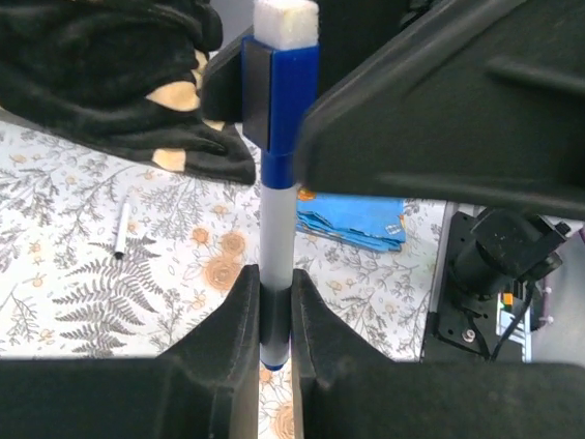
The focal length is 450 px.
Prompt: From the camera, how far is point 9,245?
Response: 45.6 centimeters

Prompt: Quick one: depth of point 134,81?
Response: 53.7 centimeters

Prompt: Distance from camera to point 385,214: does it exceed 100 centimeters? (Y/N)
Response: N

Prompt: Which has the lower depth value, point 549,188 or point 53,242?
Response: point 549,188

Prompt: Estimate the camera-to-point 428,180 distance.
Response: 7.5 centimeters

